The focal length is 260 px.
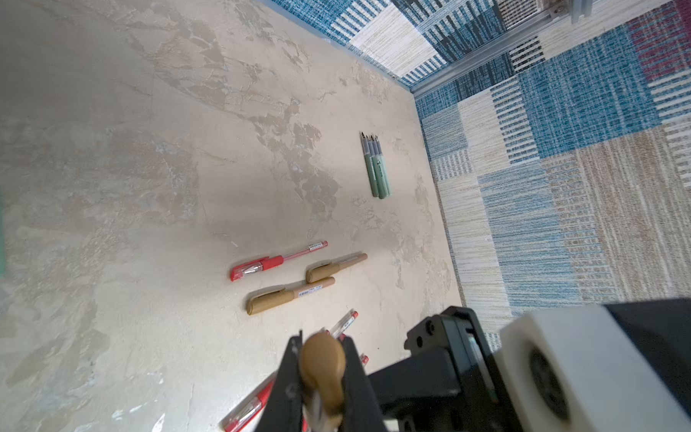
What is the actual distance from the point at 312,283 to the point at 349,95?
14.18 inches

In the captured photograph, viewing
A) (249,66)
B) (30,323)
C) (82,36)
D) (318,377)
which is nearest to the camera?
(318,377)

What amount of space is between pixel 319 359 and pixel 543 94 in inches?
33.11

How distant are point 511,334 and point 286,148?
316mm

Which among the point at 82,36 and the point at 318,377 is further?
the point at 82,36

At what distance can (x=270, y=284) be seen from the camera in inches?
11.73

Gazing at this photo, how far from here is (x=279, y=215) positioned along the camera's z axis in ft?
1.07

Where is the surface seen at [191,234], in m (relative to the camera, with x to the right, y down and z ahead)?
(-0.150, 0.017, 0.239)

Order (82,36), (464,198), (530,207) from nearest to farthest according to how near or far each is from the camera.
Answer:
(82,36), (530,207), (464,198)

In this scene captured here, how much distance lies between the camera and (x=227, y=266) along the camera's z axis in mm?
261

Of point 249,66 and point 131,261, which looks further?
point 249,66

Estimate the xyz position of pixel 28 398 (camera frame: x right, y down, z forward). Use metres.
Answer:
(-0.200, 0.108, 0.148)

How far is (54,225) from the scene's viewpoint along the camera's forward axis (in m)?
0.17

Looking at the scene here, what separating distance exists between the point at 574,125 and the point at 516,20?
276 mm

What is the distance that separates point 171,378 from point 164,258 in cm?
9.4

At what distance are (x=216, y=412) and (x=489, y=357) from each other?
0.23 m

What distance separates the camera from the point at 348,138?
1.585 ft

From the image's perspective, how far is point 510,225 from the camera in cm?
73.7

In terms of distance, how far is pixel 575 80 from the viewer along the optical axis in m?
0.64

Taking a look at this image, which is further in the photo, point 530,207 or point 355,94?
point 530,207

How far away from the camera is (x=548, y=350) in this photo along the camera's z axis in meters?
0.09

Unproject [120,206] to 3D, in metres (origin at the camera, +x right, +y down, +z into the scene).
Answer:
(-0.189, -0.008, 0.199)

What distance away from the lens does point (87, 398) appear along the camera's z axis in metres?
0.17
